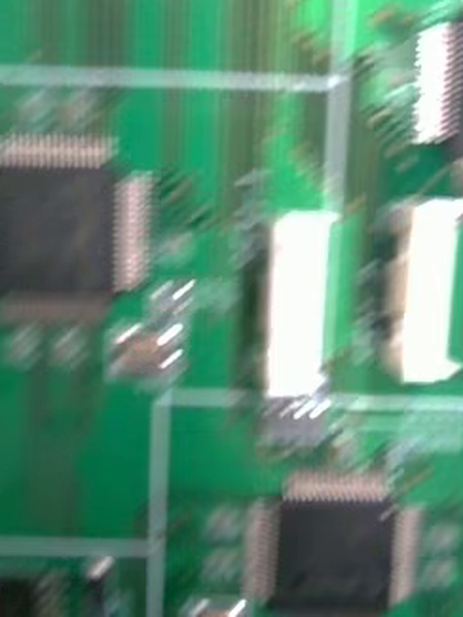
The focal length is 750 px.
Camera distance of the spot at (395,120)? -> ~0.056 meters.
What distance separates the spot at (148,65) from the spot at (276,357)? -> ~0.023 meters.
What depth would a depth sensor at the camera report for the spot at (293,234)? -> ~0.053 meters.
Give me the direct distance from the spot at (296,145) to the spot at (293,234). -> ~0.007 meters.
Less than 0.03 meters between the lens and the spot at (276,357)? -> Nope.
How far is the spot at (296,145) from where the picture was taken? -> ~0.056 meters.
